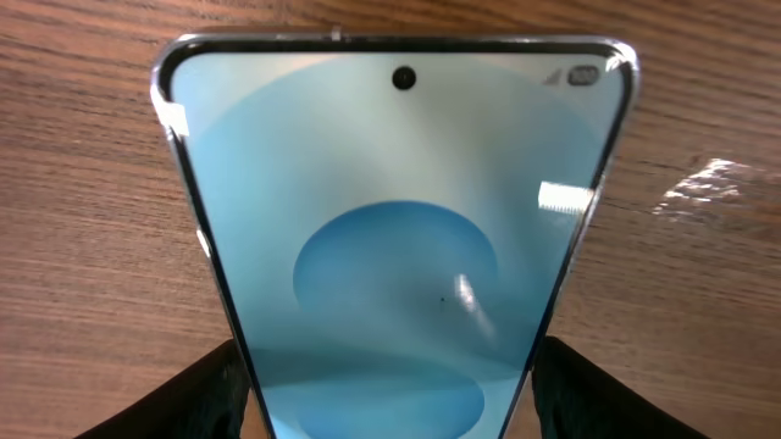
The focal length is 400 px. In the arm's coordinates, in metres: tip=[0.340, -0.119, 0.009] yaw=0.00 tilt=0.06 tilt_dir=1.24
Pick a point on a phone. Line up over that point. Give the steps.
Phone: pixel (392, 156)
Spot straight below the gripper: (387, 360)
Error right in the image ≈ 0.000 m
Error up in the image ≈ 0.050 m
Image right, in the arm's axes = (cos(yaw), sin(yaw)) = (cos(0.00), sin(0.00)) = (1.000, 0.000)
Image up, in the arm's axes = (-sin(yaw), cos(yaw)) = (0.000, 1.000)
Move = error right × image right + error up × image up = 0.000 × (1.000, 0.000) + 0.050 × (0.000, 1.000) = (0.000, 0.050) m
Target = tip + move = (0.340, -0.119) + (0.000, 0.050) = (0.340, -0.069) m
Distance to move = √(0.000² + 0.050²) = 0.050 m
Already lined up (within 0.02 m)? 0.050 ≥ 0.02, so no
